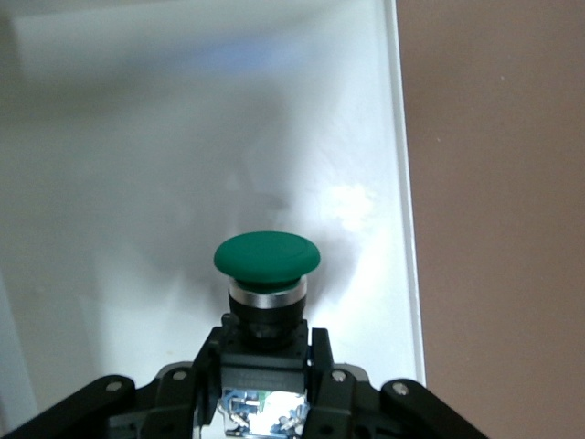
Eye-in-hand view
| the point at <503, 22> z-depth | 0.20 m |
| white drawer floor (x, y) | <137, 202> |
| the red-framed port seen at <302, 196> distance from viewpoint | No red-framed port in this image |
